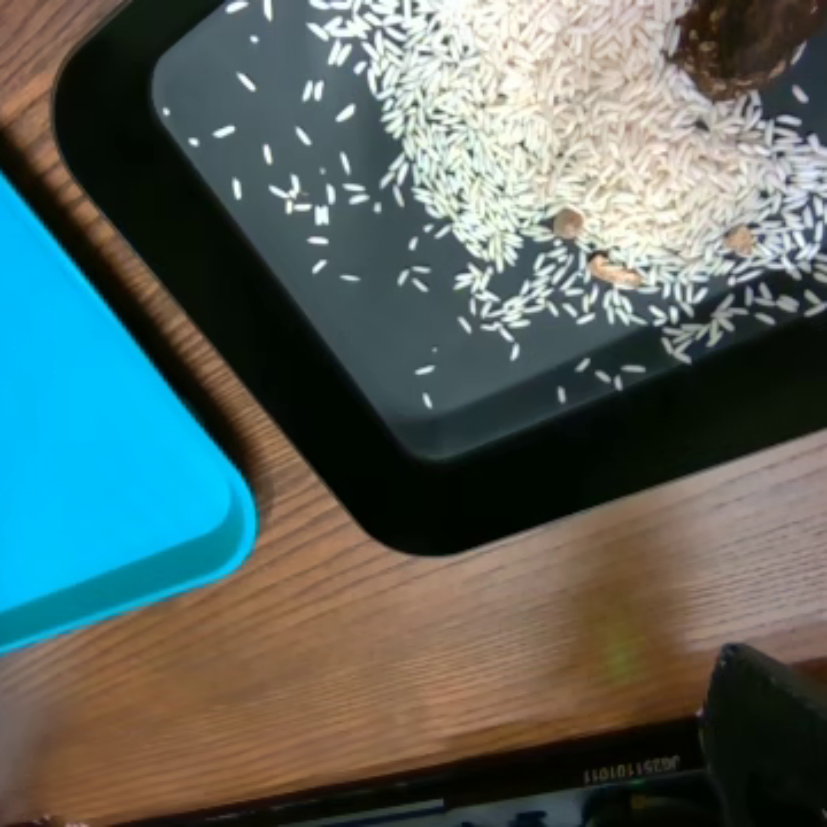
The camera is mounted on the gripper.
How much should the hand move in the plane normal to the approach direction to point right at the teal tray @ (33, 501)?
Left 0.142 m, down 0.105 m.
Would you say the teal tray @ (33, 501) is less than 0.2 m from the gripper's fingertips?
No.
